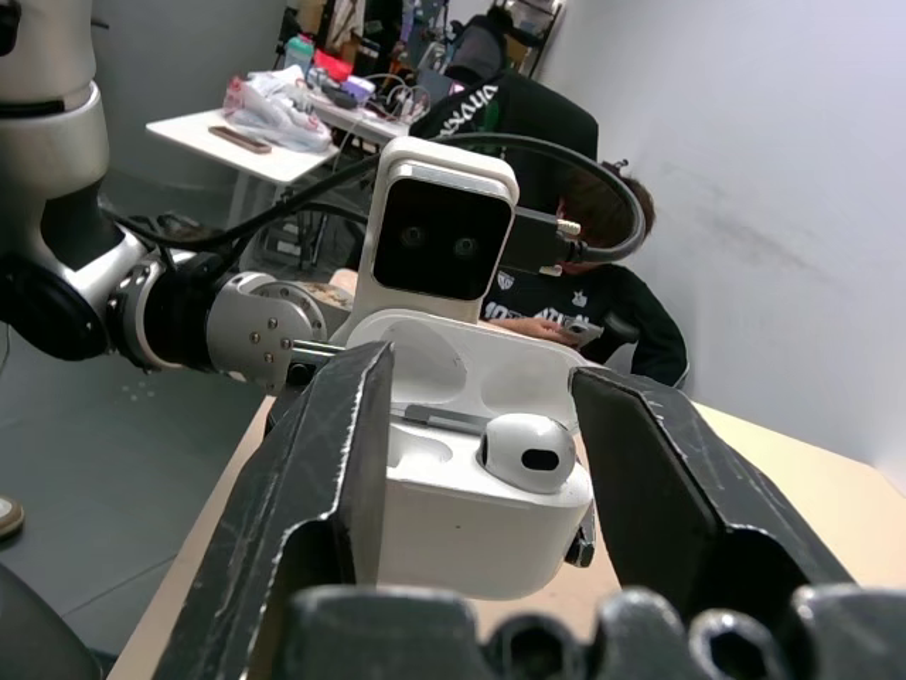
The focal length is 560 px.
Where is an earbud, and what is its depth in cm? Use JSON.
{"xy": [527, 449], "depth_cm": 11.5}
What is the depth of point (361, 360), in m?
0.081
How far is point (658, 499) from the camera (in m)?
0.068
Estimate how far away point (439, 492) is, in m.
0.108
